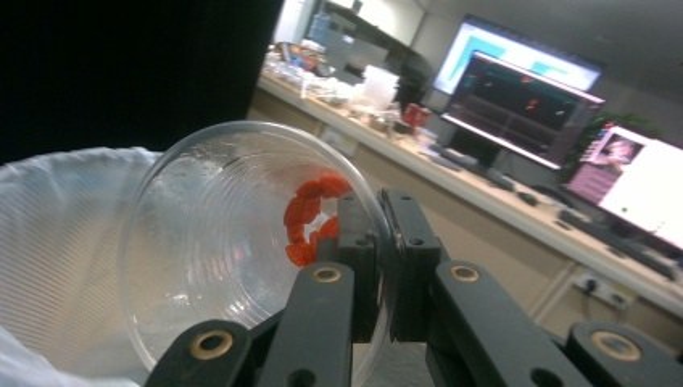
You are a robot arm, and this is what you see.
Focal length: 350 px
[request] Point to the bin liner, then give the depth in meters.
[reply] (49, 242), 0.26 meters
[request] Need depth of pixel (524, 60) from the camera.
[reply] approx. 3.35 meters
